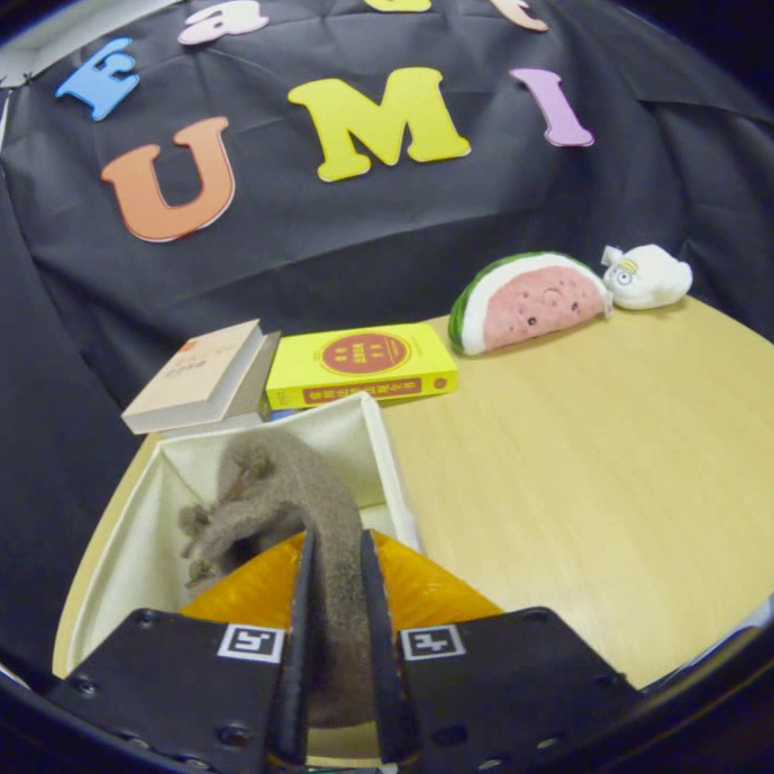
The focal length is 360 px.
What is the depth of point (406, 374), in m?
0.50
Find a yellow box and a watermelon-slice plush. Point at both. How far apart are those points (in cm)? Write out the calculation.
Yellow box: pixel (387, 360), depth: about 53.3 cm
Watermelon-slice plush: pixel (536, 292), depth: about 51.1 cm
Difference in the image plane: about 27.4 cm
Depth difference = 53.3 - 51.1 = 2.2 cm
Distance = sqrt(difference in the image plane^2 + depth difference^2) = sqrt(27.4^2 + 2.2^2) = 27.5 cm
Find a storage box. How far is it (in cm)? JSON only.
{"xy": [356, 440], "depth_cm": 26.9}
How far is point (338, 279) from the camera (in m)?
0.80
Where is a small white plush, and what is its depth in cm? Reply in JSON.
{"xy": [646, 278], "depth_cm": 48.0}
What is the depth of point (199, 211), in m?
0.70
